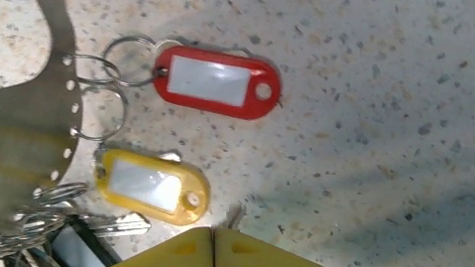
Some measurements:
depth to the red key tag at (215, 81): 5.6 inches.
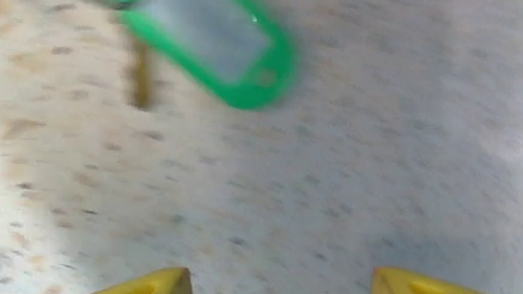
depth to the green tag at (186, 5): 3.9 inches.
